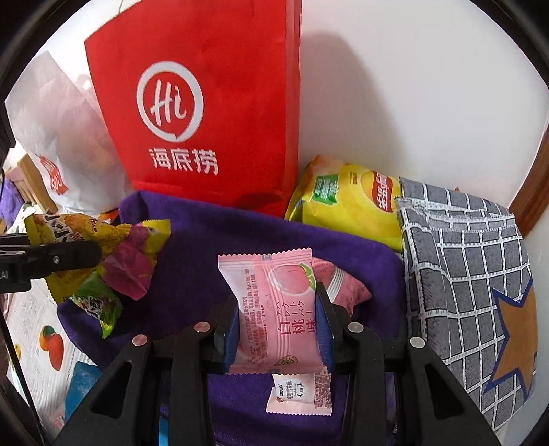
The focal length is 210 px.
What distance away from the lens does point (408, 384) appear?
0.158 ft

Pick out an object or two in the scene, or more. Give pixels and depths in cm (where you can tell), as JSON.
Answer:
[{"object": "pink peach packet", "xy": [275, 308], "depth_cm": 9.7}, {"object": "yellow chips bag", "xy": [347, 202], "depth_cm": 22.2}, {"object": "yellow packet", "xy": [69, 223]}, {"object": "grey checked pouch", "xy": [463, 281]}]

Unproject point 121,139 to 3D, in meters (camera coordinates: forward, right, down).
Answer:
(0.185, -0.191, -0.114)

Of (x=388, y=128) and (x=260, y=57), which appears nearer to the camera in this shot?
(x=260, y=57)

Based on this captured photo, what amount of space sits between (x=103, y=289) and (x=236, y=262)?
0.143 m

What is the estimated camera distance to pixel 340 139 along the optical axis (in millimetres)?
264

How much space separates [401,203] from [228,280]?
0.189 metres

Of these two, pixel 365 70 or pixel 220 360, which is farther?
pixel 365 70

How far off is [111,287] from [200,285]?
3.62 inches

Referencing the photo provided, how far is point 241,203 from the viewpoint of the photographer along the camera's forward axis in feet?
0.727

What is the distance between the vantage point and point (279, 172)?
18.3 cm

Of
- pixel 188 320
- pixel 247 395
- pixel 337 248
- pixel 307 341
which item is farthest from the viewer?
pixel 337 248

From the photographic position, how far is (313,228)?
0.684 feet

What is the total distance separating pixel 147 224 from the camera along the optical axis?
19.2 centimetres

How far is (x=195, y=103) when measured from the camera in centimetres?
14.2

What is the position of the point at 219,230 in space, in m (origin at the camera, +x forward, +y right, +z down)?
(0.235, -0.067, -0.003)

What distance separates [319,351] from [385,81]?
28.5 centimetres

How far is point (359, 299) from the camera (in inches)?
6.31
